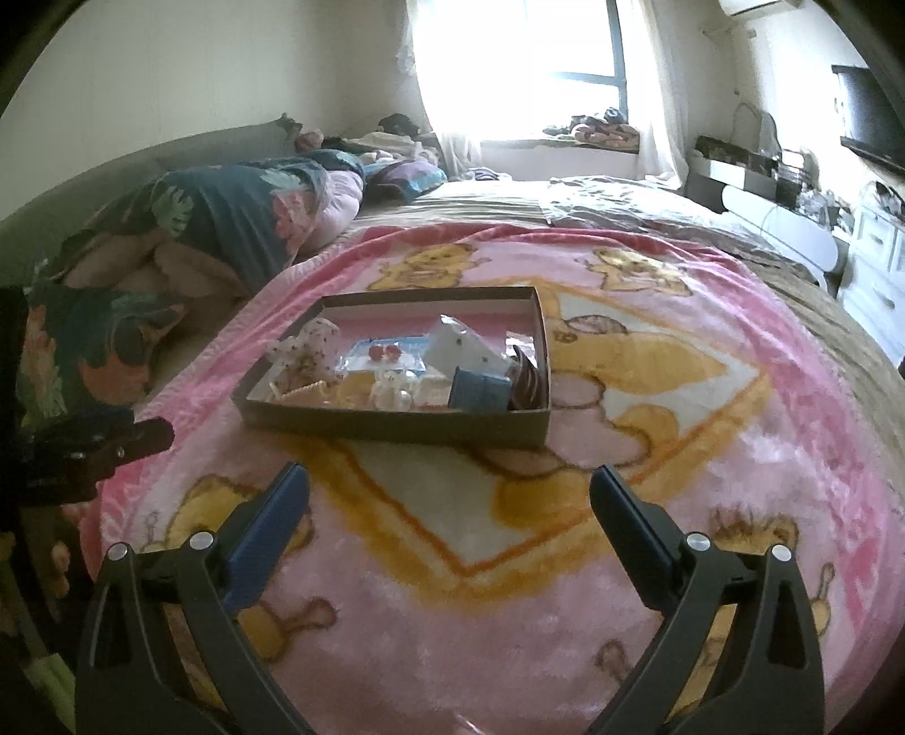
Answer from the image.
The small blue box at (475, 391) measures 29 mm across.
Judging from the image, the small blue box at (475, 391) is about 43 mm long.
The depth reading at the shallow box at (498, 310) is 438 mm.
